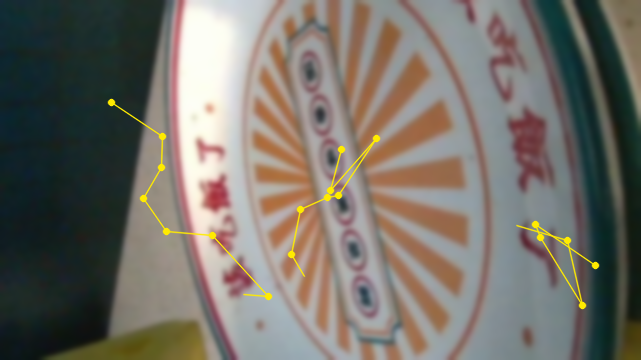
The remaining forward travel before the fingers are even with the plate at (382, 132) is 66 millimetres.
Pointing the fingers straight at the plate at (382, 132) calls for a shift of 2 millimetres to the left and 12 millimetres up.
